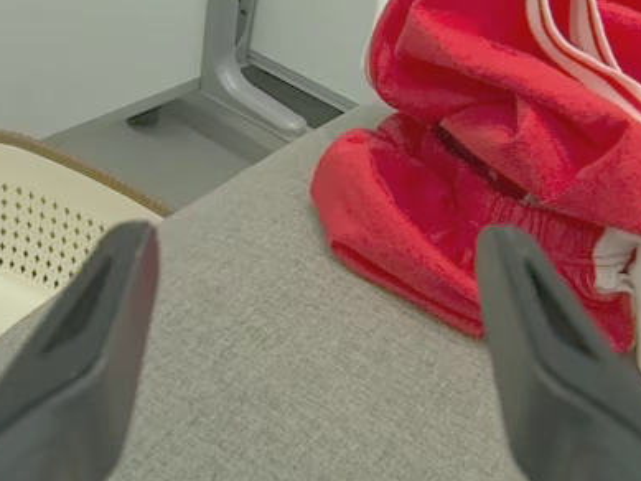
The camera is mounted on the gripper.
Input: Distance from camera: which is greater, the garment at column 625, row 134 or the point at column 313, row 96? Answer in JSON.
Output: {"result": "point at column 313, row 96"}
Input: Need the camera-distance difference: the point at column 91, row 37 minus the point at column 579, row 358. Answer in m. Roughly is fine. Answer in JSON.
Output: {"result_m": 0.74}
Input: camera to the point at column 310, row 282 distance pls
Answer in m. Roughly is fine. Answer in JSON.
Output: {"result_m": 0.32}
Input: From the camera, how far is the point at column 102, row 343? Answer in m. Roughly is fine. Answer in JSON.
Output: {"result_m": 0.08}
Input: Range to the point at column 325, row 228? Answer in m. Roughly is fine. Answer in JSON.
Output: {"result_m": 0.34}
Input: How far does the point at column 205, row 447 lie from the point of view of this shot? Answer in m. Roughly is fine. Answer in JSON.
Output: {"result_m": 0.26}
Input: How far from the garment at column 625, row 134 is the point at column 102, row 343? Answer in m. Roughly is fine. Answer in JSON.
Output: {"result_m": 0.21}
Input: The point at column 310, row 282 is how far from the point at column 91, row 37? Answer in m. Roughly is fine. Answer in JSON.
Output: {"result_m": 0.60}
